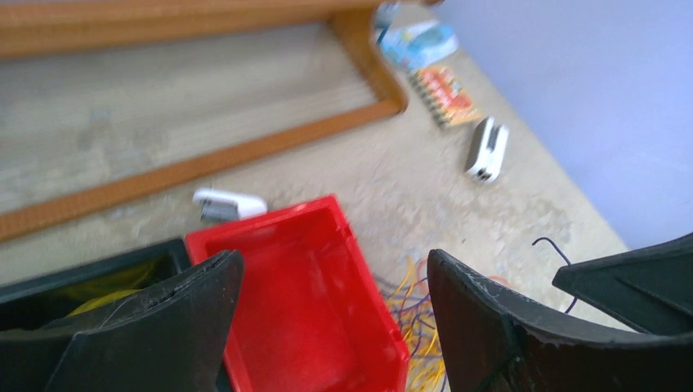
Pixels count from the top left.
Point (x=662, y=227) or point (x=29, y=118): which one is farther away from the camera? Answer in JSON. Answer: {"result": "point (x=662, y=227)"}
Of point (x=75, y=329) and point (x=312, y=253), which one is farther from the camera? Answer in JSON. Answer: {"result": "point (x=312, y=253)"}
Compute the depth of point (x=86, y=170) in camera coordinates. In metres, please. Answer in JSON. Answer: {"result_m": 0.305}
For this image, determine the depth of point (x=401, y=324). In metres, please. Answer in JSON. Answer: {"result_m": 0.351}
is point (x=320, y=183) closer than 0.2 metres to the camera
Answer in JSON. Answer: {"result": false}
